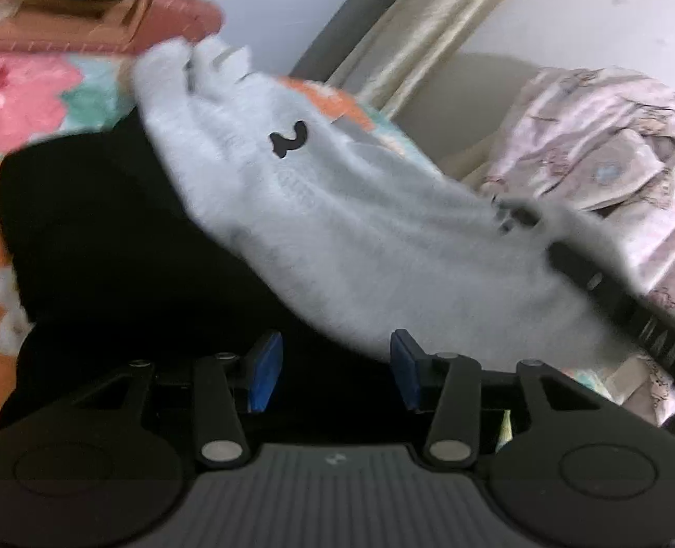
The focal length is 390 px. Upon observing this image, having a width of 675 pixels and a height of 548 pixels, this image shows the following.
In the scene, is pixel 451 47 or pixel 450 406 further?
pixel 451 47

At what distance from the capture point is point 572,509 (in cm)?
4.3

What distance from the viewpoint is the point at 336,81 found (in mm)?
882

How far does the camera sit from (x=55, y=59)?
0.679 ft

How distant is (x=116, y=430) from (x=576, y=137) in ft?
3.00

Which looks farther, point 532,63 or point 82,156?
point 532,63

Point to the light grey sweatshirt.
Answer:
[370, 249]

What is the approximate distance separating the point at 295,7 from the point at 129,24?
644 millimetres

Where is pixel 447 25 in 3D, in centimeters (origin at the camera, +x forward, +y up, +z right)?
(79.8, 61.0, 27.5)

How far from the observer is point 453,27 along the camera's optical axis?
830 millimetres

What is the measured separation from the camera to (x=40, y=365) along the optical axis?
10.8 centimetres

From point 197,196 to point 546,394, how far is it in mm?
167

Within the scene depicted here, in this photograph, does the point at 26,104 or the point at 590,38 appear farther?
the point at 590,38

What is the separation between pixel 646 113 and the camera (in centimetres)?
63.0

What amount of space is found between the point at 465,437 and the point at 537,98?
3.020ft

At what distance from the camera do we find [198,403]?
78 mm

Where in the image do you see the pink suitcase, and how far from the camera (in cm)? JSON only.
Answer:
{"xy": [68, 25], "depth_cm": 23.8}

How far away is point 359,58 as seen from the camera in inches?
33.13

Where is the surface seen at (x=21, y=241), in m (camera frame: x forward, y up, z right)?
(0.126, 0.011, -0.136)

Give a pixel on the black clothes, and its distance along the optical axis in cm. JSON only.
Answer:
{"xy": [120, 249], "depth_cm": 14.4}
